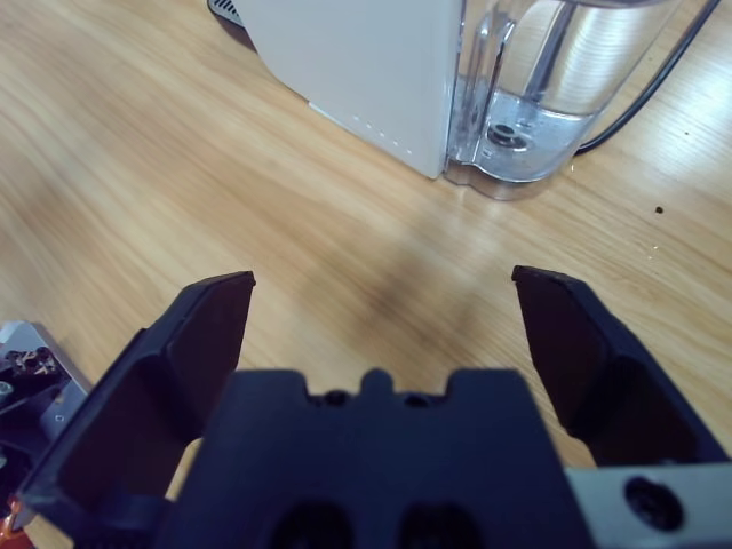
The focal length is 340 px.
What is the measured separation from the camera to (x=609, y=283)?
0.702 feet

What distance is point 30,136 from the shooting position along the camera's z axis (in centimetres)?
31.1

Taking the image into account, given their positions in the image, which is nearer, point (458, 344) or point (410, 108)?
point (410, 108)

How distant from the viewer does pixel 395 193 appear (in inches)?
9.72

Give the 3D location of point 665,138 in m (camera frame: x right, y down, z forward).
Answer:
(0.200, -0.105, 0.229)

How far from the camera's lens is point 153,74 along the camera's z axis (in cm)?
30.4

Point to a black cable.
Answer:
(655, 85)

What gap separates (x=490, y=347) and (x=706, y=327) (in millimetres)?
129

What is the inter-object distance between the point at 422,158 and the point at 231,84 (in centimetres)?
18.8

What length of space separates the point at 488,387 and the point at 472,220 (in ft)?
0.646

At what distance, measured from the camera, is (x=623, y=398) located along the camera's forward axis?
2.91 inches

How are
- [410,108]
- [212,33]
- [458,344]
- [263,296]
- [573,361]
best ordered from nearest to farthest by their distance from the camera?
[573,361]
[410,108]
[458,344]
[263,296]
[212,33]

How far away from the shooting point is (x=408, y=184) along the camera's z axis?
0.247 m

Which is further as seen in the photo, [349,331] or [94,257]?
[94,257]

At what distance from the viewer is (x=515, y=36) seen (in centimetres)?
12.9

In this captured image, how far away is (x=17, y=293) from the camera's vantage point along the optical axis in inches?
10.72

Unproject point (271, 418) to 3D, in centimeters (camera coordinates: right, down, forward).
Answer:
(-1.6, 1.9, 5.1)

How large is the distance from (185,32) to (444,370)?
1.240ft
